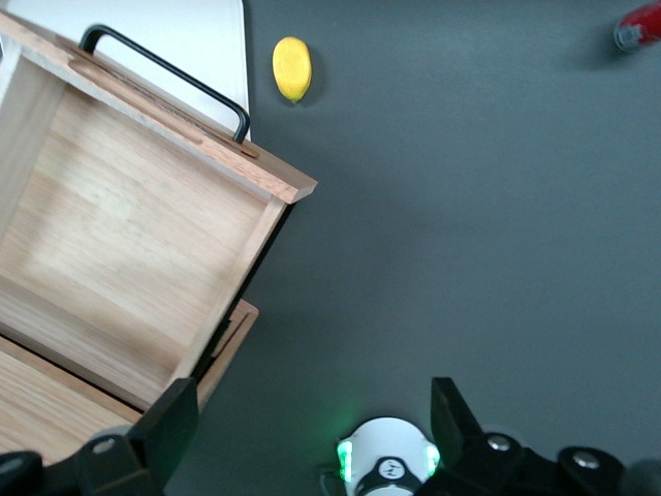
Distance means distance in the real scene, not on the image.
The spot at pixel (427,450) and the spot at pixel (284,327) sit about 0.345 m from each other.
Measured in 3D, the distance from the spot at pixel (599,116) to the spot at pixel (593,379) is 0.448 m.
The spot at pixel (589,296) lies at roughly 0.661 m from the camera.
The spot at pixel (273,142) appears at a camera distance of 0.631 m.
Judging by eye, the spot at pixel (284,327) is 0.709 m from the camera.
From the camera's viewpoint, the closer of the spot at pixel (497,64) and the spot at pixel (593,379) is the spot at pixel (497,64).
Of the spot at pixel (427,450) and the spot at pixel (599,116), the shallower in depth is the spot at pixel (599,116).
